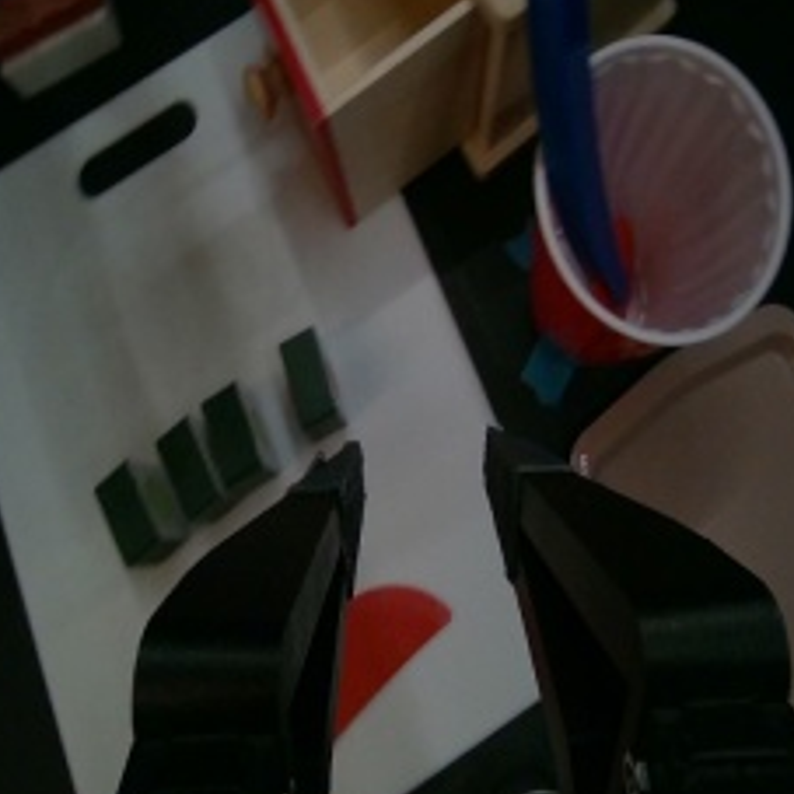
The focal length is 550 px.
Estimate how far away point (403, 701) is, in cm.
28.8
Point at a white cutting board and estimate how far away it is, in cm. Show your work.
Position in the image: (82, 330)
Edge pixels: (2, 507), (475, 378)
Size in pixels = sqrt((475 - 2)^2 + (507 - 378)^2) = 490 px
Physical size ≈ 26.7 cm
Depth = focal length * physical size / size in pixels = 550 * 26.7 / 490 = 30.0 cm
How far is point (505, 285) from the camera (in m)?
0.31
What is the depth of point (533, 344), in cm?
30.9
